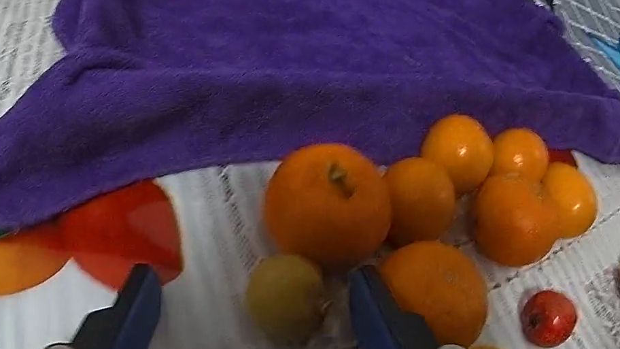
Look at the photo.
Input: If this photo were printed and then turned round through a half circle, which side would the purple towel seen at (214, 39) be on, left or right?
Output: right
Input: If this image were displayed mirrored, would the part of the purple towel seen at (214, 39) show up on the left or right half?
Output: right
